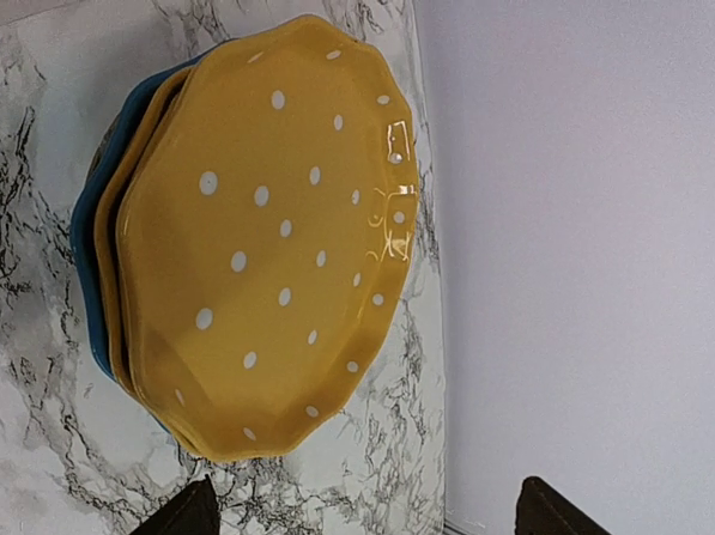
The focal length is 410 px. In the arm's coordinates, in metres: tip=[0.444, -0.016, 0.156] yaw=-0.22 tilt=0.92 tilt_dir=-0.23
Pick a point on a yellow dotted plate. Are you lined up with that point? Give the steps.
Yellow dotted plate: pixel (267, 214)
Where the gripper would land if lowered straight down: (192, 387)
Offset right in the image ≈ 0.050 m
Offset up in the image ≈ 0.051 m
Image right, in the arm's axes = (cos(yaw), sin(yaw)) = (cos(-0.22), sin(-0.22)) = (0.976, -0.218)
Image up, in the arm's axes = (-sin(yaw), cos(yaw)) = (0.218, 0.976)
Move = offset right · image right + offset up · image up = 0.050 · (0.976, -0.218) + 0.051 · (0.218, 0.976) = (0.060, 0.039) m
New position = tip + move = (0.444, -0.016) + (0.060, 0.039) = (0.504, 0.023) m
Length of the move = √(0.060² + 0.039²) = 0.072 m
Lined up (within 0.02 m)? 0.072 ≥ 0.02, so no
